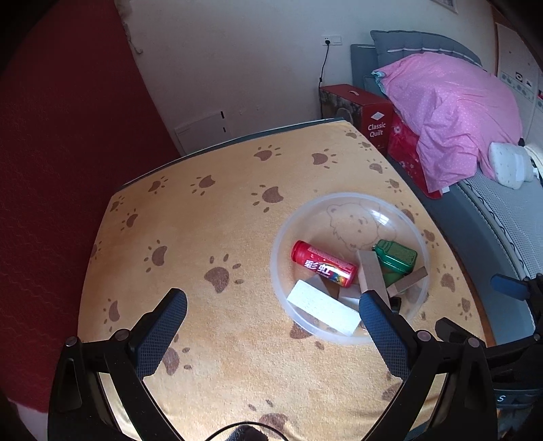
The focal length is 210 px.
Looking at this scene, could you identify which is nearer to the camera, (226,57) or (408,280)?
(408,280)

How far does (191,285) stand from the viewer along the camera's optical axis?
1.022 ft

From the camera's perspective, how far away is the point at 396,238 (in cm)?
29.2

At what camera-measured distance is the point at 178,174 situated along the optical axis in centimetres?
49.4

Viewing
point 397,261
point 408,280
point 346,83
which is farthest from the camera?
point 346,83

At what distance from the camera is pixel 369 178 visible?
373 millimetres

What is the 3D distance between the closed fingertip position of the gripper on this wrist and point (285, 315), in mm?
154

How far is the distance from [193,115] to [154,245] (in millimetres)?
1371

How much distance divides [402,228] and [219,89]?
1.506 m

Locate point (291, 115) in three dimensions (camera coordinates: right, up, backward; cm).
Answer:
(15.6, 92.5, -150.3)

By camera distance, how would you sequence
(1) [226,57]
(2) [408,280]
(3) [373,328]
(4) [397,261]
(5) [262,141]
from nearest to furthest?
(3) [373,328], (2) [408,280], (4) [397,261], (5) [262,141], (1) [226,57]

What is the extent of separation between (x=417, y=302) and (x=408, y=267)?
0.048m

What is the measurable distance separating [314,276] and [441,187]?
3.543 ft

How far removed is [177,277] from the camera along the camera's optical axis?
323mm

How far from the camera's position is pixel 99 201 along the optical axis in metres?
0.513

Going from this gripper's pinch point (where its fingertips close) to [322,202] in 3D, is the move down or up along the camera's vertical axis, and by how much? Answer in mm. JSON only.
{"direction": "up", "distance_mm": 78}

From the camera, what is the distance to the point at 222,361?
0.237 meters

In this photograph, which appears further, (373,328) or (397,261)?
(397,261)

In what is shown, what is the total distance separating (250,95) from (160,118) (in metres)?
0.697

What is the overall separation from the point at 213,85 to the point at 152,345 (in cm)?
161.2

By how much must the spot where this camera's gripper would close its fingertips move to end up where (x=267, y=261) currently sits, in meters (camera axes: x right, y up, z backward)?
(-0.007, -0.012, -0.182)

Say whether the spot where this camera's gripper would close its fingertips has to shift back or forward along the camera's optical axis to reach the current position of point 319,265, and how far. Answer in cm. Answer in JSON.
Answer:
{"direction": "forward", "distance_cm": 12.9}

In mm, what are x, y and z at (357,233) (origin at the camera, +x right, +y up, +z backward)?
(135, -5, -312)

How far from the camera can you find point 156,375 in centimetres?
22.9

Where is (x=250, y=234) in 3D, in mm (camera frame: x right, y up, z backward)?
(-35, -7, -346)

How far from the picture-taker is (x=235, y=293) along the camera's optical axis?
0.292 metres

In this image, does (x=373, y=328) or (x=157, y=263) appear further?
(x=157, y=263)
